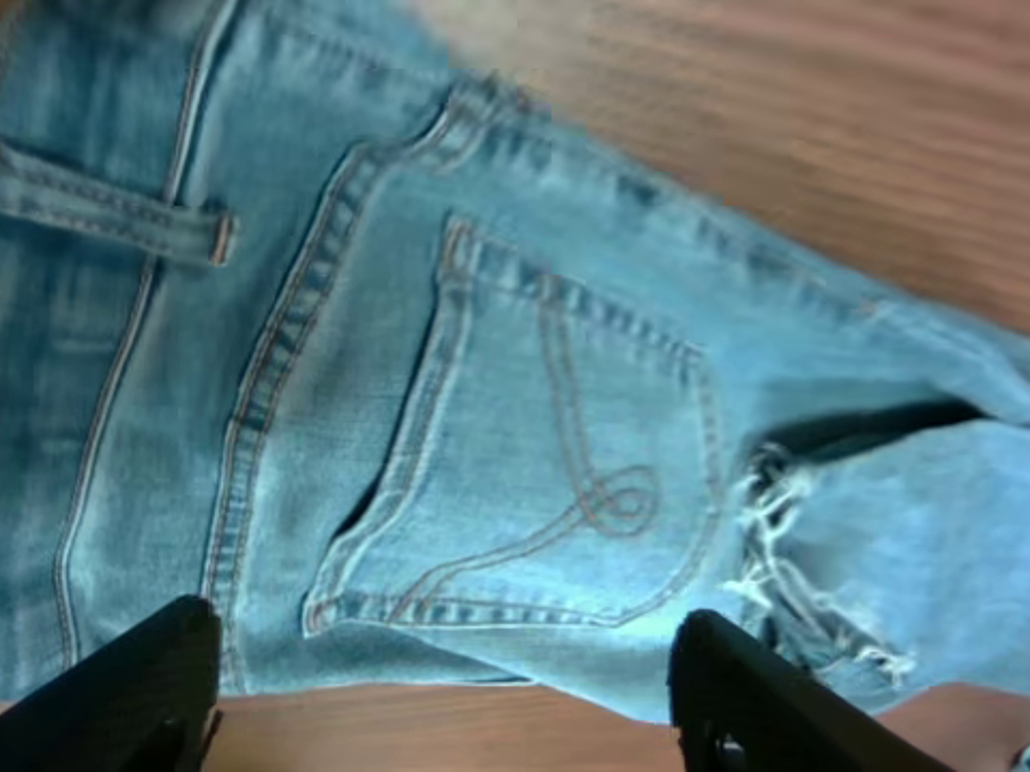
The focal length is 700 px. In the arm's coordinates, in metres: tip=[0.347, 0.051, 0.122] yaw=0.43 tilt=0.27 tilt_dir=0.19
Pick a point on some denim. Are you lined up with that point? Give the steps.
Denim: pixel (398, 384)
Where the gripper would land: (330, 285)
Error right in the image ≈ 0.019 m
Error up in the image ≈ -0.035 m
Image right, in the arm's axes = (cos(yaw), sin(yaw)) = (cos(0.43), sin(0.43)) = (0.909, 0.417)
Image up, in the arm's axes = (-sin(yaw), cos(yaw)) = (-0.417, 0.909)
Move = error right × image right + error up × image up = 0.019 × (0.909, 0.417) + (-0.035) × (-0.417, 0.909) = (0.032, -0.024) m
Target = tip + move = (0.347, 0.051) + (0.032, -0.024) = (0.379, 0.027) m
Length of the move = √(0.032² + (-0.024)²) = 0.040 m
Lined up (within 0.02 m)? 0.040 ≥ 0.02, so no
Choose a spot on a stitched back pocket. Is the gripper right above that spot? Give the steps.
Stitched back pocket: pixel (537, 524)
Where the gripper would land: (330, 285)
Error right in the image ≈ 0.071 m
Error up in the image ≈ -0.102 m
Image right, in the arm's axes = (cos(yaw), sin(yaw)) = (cos(0.43), sin(0.43)) = (0.909, 0.417)
Image up, in the arm's axes = (-sin(yaw), cos(yaw)) = (-0.417, 0.909)
Move = error right × image right + error up × image up = 0.071 × (0.909, 0.417) + (-0.102) × (-0.417, 0.909) = (0.107, -0.063) m
Target = tip + move = (0.347, 0.051) + (0.107, -0.063) = (0.454, -0.012) m
Length of the move = √(0.107² + (-0.063)²) = 0.124 m
Lined up (within 0.02 m)? 0.124 ≥ 0.02, so no
